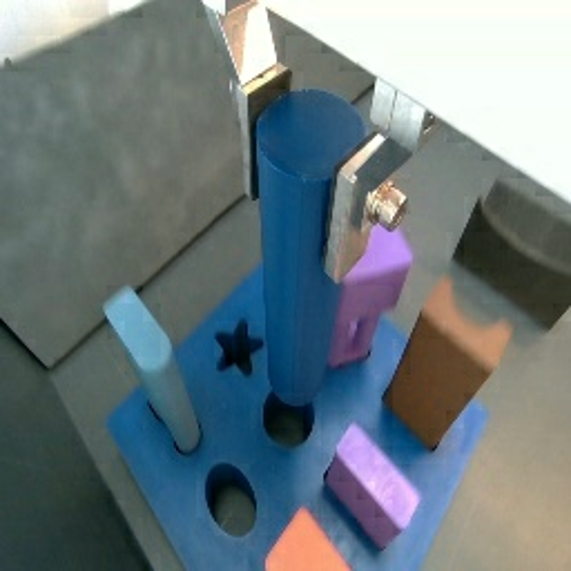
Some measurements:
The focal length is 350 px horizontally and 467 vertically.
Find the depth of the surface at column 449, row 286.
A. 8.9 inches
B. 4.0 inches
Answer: A. 8.9 inches
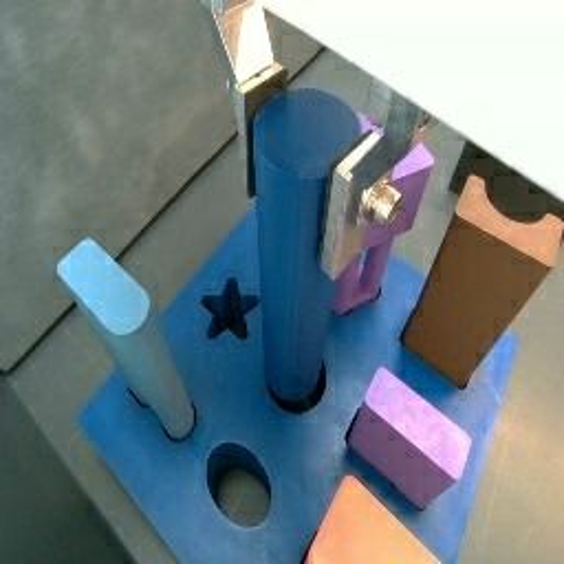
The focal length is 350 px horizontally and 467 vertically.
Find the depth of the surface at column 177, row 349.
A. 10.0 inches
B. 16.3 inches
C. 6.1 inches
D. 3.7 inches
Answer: A. 10.0 inches
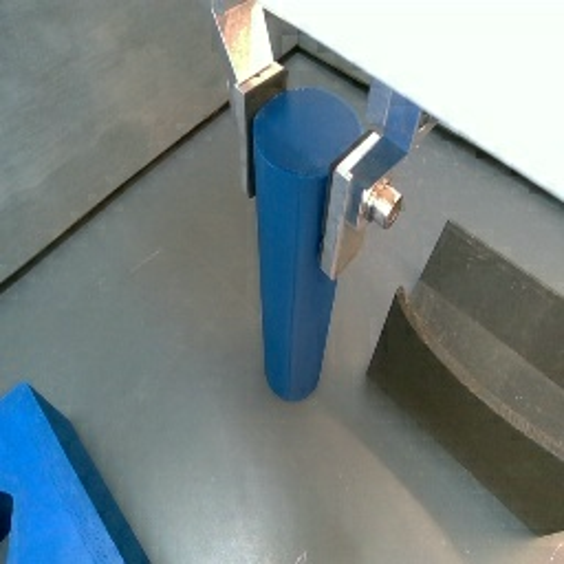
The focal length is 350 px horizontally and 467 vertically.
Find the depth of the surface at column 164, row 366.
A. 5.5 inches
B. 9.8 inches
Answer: B. 9.8 inches
